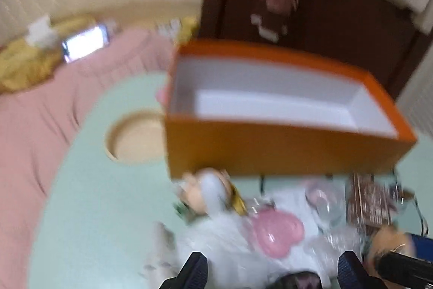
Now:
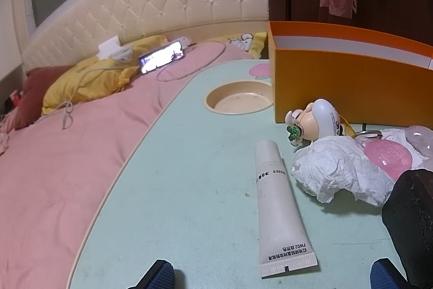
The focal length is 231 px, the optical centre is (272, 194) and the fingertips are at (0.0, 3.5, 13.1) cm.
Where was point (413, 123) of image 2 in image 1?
[322, 174]
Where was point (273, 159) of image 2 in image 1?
[159, 249]
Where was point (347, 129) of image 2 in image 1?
[237, 203]
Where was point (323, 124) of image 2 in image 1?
[210, 204]
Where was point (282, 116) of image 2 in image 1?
[177, 175]
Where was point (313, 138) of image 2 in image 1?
[201, 213]
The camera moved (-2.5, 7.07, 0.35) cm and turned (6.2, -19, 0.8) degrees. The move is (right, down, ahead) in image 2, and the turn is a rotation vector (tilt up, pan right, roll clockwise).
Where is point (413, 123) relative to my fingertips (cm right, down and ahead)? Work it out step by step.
In image 1: (322, 174)
Lens distortion: too large to triangulate
Estimated depth ≈ 18.9 cm
Right of the camera ≈ 13.9 cm
Down from the camera ≈ -7.0 cm
From the fingertips = (right, down, depth) - fingertips = (13.9, -7.0, 18.9) - (0.0, 3.5, 13.1) = (13.9, -10.5, 5.8) cm
If I closed now, would that point be between the fingertips? no
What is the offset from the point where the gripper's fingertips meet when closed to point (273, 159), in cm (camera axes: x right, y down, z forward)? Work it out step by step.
In image 1: (159, 249)
Lens distortion: large, but it has little effect on this depth
Corrected for the turn = (159, 249) rotated by (-6.2, 19, -0.8) degrees = (242, 271)
Parallax in y = 271 - 159 = 112 px
Pixels from centre = 271 - 194 = 77 px
Depth = (focal length × move down - pixels from centre × move ahead) / parallax = (231 × 7.07 - 77 × 0.35) / 112 = (1633.17 - 26.95) / 112 = 1606.22 / 112 = 14.3 cm
Right of the camera = (x - centre x) × depth / focal length = (273 - 272) × 14.3 / 231 = 0.1 cm
Down from the camera = (y - centre y) × depth / focal length = (159 - 194) × 14.3 / 231 = -2.2 cm
From the fingertips = (right, down, depth) - fingertips = (0.1, -2.2, 14.3) - (0.0, 3.5, 13.1) = (0.1, -5.7, 1.2) cm
If I closed now, would that point be between the fingertips? no
